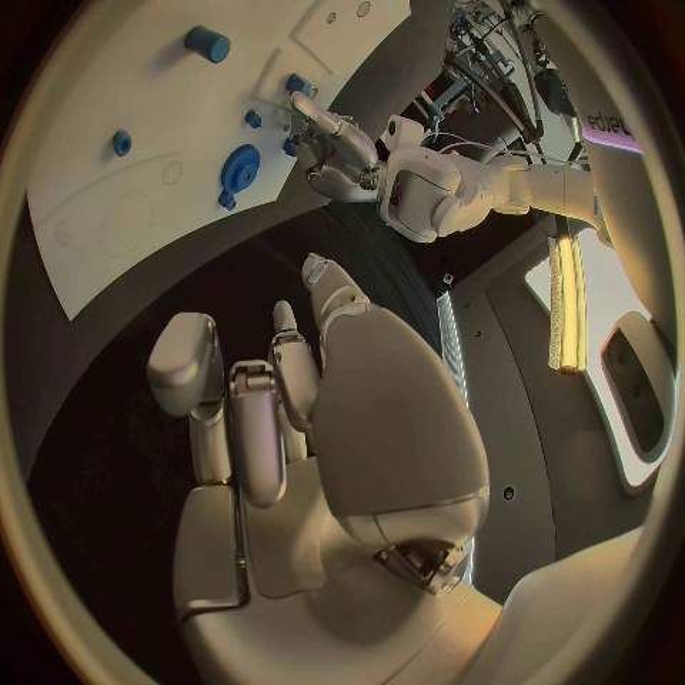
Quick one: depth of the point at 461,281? The camera is 2.72 meters from the point at 461,281.
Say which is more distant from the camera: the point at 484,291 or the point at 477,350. I think the point at 484,291.
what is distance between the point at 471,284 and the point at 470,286 ~0.03 meters
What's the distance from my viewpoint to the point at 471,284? It's 2.45 meters away.
